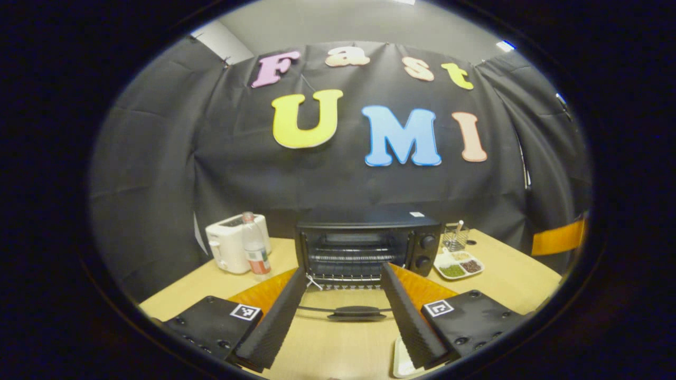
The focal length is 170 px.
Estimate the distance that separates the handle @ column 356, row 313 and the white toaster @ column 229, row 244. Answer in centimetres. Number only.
40.5
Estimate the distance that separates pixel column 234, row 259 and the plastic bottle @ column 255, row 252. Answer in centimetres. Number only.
11.0
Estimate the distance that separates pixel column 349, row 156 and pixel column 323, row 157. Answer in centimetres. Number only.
11.3
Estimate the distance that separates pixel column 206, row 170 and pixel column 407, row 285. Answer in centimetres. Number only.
102.5
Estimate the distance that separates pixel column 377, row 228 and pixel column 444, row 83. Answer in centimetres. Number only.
105.5
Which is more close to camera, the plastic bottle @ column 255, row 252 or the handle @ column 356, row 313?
handle
